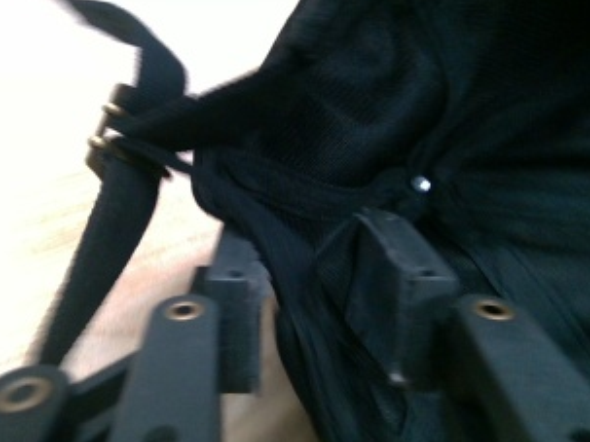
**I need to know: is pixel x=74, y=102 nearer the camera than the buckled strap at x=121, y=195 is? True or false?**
false

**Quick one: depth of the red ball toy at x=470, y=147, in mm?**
not found

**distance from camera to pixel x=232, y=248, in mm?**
89

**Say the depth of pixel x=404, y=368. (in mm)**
77

